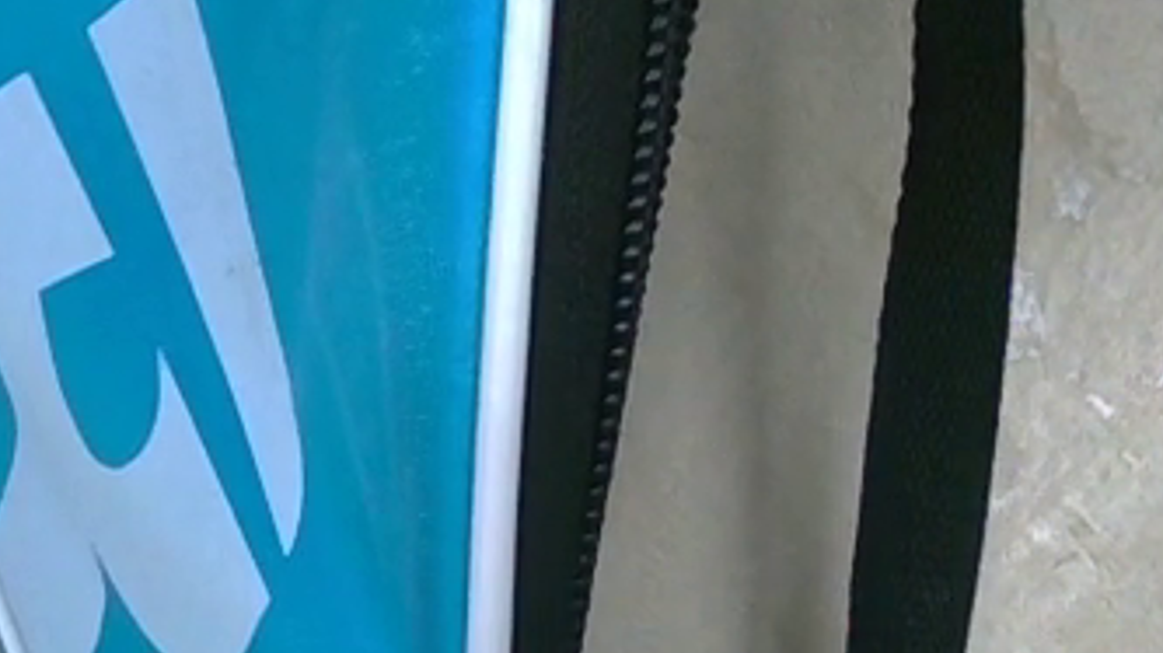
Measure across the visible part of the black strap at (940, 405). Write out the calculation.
Physical size ≈ 2.1 cm
Endpoints: (875, 399), (997, 411)
Size in pixels = √((997 − 875)² + (411 − 399)²) = 123 px
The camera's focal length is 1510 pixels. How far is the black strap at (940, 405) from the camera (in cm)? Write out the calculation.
Distance = focal length × physical size ÷ size in pixels = 1510 × 2.1 ÷ 123 = 25.8 cm
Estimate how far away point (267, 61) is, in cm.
16.6
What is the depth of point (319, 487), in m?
0.172
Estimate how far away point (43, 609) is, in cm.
24.1
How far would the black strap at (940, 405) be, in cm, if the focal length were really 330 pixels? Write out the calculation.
Distance = focal length × physical size ÷ size in pixels = 330 × 2.1 ÷ 123 = 5.6 cm
